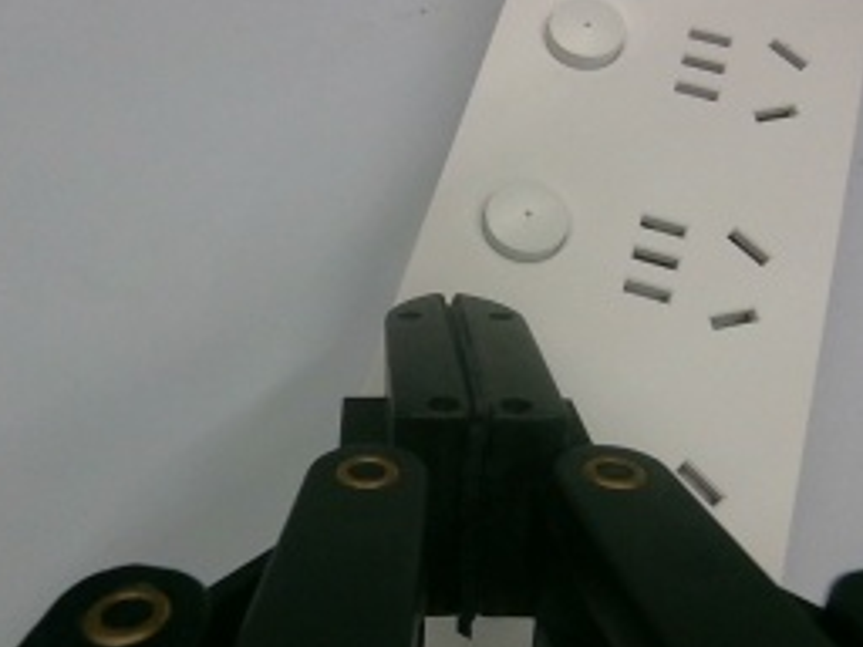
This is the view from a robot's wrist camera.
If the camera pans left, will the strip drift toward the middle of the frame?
no
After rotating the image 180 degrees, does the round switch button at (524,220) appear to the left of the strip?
no
